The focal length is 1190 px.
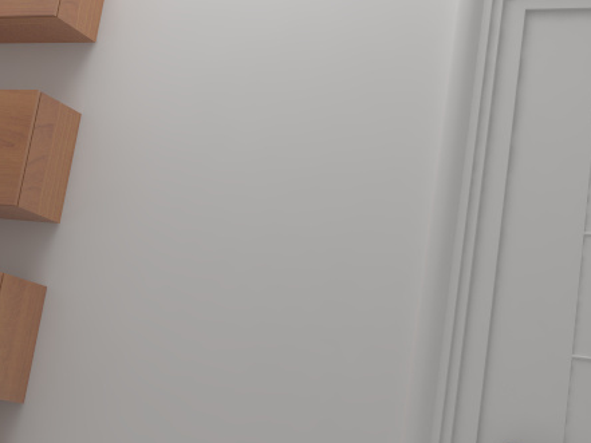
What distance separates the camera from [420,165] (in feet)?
7.24

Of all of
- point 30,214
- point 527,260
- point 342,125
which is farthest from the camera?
point 30,214

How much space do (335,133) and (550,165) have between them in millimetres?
416

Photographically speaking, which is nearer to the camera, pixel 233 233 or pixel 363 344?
pixel 363 344

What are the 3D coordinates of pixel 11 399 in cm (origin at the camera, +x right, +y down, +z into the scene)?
(-58, 36, 239)

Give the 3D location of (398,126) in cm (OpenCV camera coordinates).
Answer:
(19, -18, 224)

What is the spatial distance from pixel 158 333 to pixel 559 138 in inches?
33.5

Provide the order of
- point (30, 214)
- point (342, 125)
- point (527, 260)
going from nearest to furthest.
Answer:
point (527, 260) → point (342, 125) → point (30, 214)

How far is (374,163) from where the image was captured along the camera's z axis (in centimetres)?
224

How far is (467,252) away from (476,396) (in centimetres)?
25

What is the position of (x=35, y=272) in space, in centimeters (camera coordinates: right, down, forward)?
(-55, 11, 250)

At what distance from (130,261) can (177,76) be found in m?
0.40

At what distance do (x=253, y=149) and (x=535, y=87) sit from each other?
0.56 meters

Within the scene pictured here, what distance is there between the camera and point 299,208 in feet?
7.50

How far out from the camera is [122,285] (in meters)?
2.40

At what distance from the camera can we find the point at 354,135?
7.46 ft

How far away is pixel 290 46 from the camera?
238cm

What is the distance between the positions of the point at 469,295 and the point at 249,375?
0.44m

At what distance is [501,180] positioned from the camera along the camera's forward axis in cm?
212

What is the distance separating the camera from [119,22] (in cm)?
256

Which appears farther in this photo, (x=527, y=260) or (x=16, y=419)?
(x=16, y=419)

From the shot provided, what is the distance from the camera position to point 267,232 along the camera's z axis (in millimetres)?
2300

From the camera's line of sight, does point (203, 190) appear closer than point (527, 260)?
No
